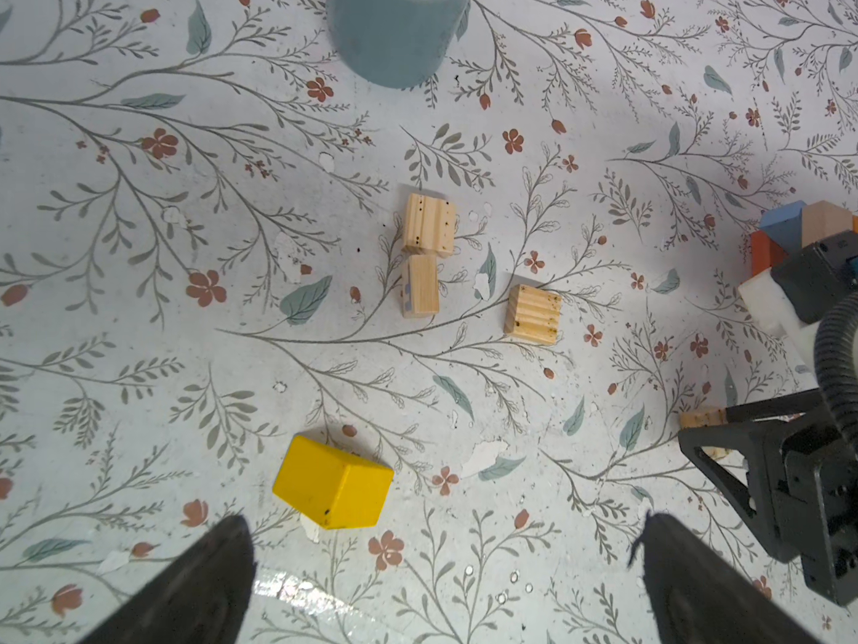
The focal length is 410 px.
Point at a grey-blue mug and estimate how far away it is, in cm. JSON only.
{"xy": [403, 9], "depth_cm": 19.7}
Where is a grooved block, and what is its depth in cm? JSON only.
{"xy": [534, 307], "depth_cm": 25.8}
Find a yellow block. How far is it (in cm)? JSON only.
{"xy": [333, 484], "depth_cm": 20.0}
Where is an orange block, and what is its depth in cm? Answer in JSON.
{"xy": [768, 248], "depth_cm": 32.5}
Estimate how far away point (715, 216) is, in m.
0.333
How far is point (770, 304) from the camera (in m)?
0.208
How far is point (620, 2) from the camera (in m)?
0.332
